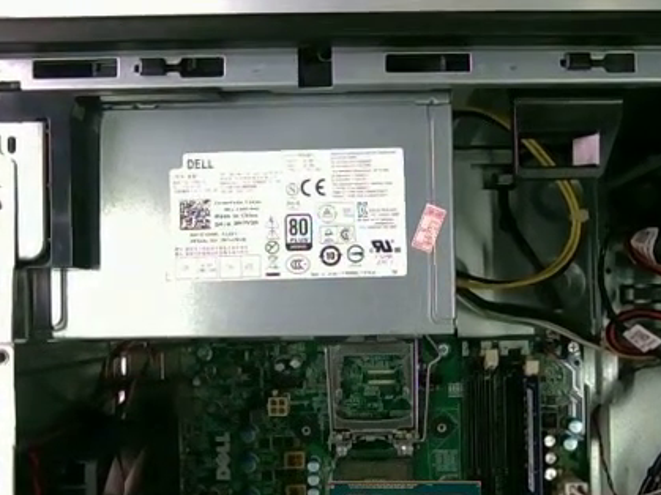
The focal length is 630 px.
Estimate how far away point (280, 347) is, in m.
0.346
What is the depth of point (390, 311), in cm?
20.6
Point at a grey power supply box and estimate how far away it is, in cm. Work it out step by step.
Position in the image: (265, 215)
Opposite edges: (102, 217), (450, 213)
Size in pixels = √((450 - 102)² + (217 - 213)²) = 348 px
True size ≈ 11.5 cm
Depth = focal length · true size / size in pixels = 630 · 11.5 / 348 = 20.8 cm
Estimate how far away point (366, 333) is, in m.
0.206
